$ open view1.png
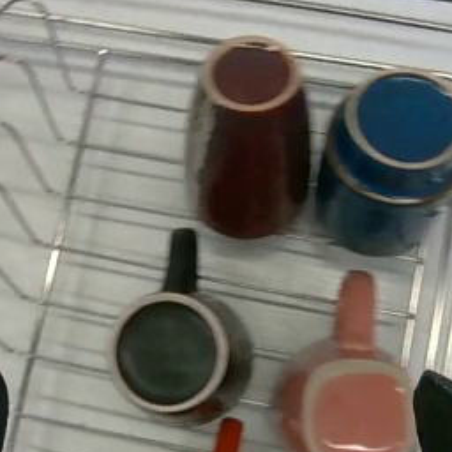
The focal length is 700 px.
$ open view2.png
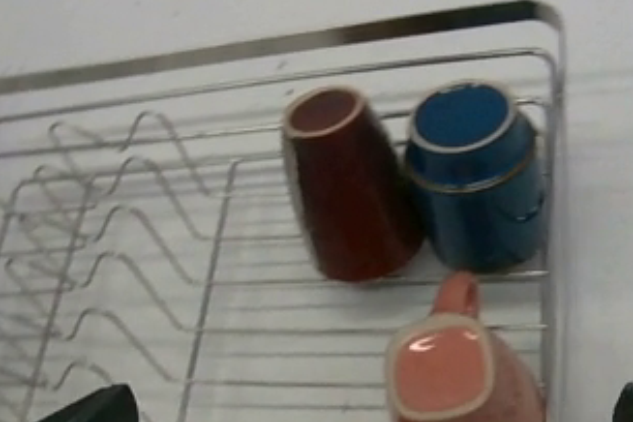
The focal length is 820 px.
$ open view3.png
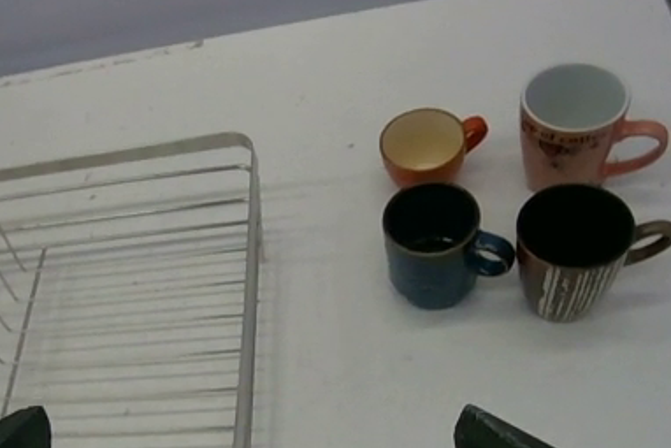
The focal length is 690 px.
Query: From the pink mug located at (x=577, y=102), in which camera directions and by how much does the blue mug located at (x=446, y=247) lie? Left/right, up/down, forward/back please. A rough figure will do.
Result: left 93 millimetres, down 102 millimetres, forward 2 millimetres
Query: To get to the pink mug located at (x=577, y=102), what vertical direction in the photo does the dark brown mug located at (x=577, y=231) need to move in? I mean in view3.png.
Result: up
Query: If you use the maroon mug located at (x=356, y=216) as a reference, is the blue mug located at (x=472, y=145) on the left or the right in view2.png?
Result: right
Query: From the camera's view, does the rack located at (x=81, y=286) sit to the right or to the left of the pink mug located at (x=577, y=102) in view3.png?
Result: left
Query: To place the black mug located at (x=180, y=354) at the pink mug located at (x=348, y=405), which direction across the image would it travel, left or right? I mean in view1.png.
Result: right
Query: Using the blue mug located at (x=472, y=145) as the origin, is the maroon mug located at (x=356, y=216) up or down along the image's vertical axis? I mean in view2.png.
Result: down
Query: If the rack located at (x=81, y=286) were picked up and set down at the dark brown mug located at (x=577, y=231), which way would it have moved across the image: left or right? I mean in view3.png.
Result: right
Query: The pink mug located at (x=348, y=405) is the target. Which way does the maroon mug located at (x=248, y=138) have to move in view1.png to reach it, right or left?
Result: right
